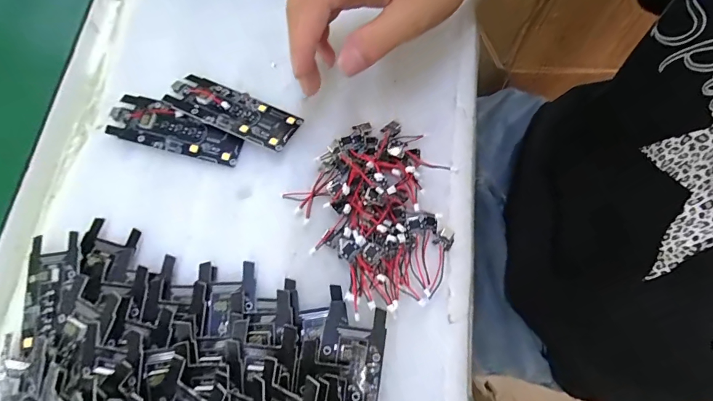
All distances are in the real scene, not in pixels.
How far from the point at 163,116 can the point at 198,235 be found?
0.096 m

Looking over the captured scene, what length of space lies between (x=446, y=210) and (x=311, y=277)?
0.104 meters

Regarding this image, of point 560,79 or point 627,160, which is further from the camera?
point 560,79

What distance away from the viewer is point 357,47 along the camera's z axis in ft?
0.805

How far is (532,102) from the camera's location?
50.7 cm

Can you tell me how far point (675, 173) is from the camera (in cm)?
29.1

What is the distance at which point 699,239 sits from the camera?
0.256 metres

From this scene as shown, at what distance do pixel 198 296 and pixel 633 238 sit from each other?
1.387 feet

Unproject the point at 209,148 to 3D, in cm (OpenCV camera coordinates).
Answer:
(-10.8, -3.8, 29.6)

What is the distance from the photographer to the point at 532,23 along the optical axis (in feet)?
1.774

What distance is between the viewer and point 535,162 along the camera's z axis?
44.3cm

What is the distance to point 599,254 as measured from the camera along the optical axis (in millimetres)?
436

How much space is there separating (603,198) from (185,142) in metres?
0.408

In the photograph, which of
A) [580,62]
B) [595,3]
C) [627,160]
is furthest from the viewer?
[580,62]

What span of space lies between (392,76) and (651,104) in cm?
25.3

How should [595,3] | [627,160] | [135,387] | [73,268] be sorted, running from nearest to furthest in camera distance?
1. [135,387]
2. [73,268]
3. [627,160]
4. [595,3]

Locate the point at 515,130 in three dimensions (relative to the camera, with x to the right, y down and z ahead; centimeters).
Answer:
(19.6, -8.7, 49.7)

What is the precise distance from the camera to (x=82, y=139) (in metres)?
0.300

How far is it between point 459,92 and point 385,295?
0.164 meters

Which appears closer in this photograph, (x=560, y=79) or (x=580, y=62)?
(x=580, y=62)

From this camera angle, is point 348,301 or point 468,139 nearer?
point 348,301

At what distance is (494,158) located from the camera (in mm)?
494

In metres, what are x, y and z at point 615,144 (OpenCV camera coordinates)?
(0.257, -0.055, 0.401)
